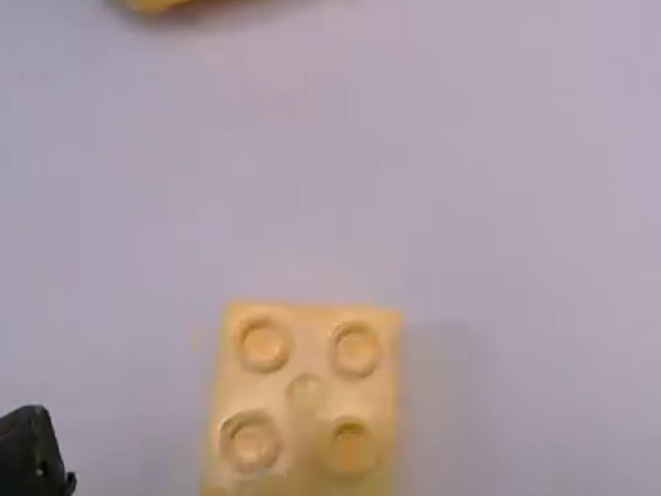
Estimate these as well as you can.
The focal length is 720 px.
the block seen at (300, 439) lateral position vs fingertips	0.7 inches to the left.
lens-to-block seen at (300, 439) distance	4.6 inches.
